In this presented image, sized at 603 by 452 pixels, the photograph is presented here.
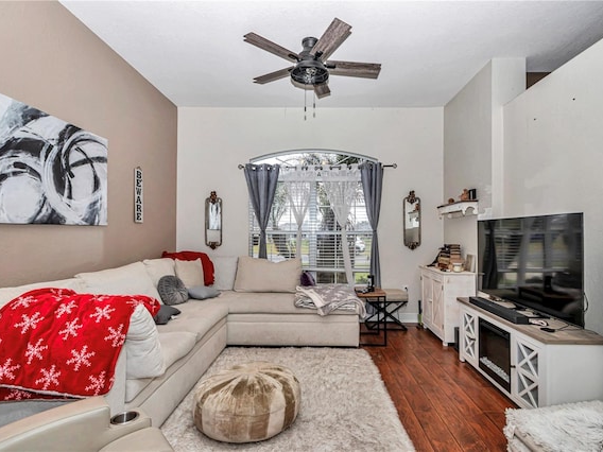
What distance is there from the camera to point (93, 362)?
1.66 meters

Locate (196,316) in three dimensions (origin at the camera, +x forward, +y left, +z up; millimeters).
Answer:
(3117, 937, -817)

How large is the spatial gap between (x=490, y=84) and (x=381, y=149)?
1696mm

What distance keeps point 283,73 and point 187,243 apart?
309 cm

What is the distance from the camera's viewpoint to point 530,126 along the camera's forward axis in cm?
303

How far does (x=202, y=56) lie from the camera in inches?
138

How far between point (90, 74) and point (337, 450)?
3.55 meters

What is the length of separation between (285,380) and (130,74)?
3.50 metres

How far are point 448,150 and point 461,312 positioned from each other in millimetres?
2403

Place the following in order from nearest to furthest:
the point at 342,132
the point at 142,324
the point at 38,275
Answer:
1. the point at 142,324
2. the point at 38,275
3. the point at 342,132

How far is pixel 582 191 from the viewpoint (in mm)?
2456

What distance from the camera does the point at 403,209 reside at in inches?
193

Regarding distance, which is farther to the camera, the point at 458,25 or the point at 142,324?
the point at 458,25

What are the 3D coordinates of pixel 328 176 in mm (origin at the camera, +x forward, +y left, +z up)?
(4977, -399, 718)

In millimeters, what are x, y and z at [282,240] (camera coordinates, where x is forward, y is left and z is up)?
(5087, 270, -213)

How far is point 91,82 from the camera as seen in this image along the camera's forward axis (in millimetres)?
3126

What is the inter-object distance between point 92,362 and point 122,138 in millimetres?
2645

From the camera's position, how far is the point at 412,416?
2336 millimetres

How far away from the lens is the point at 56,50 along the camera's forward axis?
2718mm

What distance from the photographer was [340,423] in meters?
2.24

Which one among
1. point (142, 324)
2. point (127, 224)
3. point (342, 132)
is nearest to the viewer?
point (142, 324)

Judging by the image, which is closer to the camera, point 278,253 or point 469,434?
point 469,434
